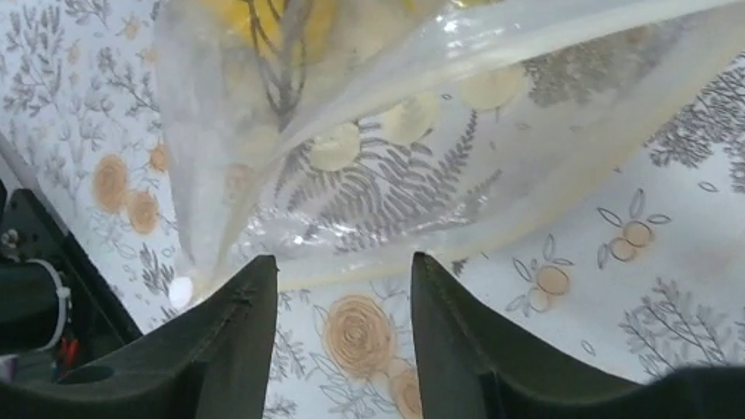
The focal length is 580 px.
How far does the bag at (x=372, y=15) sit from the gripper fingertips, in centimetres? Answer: 15.1 centimetres
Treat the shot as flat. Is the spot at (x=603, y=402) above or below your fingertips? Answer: below
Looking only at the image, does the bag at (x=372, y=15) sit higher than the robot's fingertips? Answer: yes
